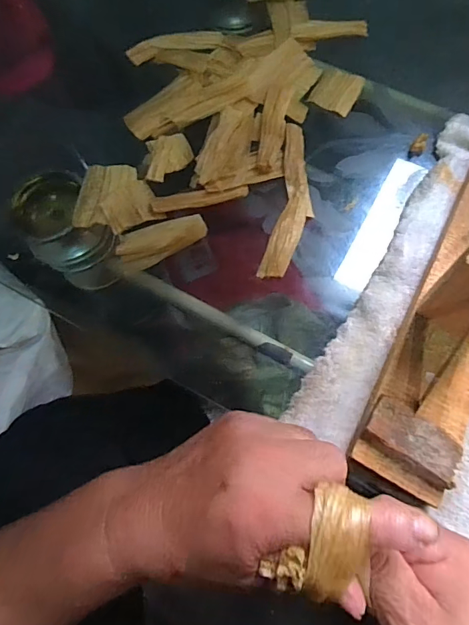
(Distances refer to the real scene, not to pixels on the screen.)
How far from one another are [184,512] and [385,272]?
0.710ft

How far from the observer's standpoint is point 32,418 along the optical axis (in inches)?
16.14

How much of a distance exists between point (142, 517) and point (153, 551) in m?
0.016

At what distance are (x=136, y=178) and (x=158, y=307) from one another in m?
0.277

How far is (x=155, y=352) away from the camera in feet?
2.097

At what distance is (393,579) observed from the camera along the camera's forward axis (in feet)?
0.776

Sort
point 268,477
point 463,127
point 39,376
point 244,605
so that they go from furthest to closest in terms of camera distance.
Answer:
point 244,605
point 39,376
point 463,127
point 268,477

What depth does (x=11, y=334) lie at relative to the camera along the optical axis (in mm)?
463

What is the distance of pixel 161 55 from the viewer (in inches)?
15.74

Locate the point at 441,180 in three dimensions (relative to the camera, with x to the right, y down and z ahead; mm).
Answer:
(177, -117, 348)

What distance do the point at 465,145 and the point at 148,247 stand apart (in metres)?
0.286

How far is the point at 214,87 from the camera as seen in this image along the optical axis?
14.71 inches

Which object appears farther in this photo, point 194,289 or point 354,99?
point 194,289

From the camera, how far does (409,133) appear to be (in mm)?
368

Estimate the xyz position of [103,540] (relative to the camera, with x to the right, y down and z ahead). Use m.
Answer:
(-0.063, 0.106, 0.244)

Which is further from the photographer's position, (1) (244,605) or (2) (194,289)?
(1) (244,605)

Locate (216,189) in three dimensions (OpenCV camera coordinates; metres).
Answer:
(-0.014, -0.110, 0.359)

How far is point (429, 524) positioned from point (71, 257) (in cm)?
35.4

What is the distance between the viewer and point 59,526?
259 mm

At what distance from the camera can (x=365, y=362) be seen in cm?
32.4

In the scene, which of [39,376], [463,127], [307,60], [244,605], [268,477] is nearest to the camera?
[268,477]

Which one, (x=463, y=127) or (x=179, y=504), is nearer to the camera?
(x=179, y=504)

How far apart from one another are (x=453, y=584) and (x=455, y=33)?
1.656 ft
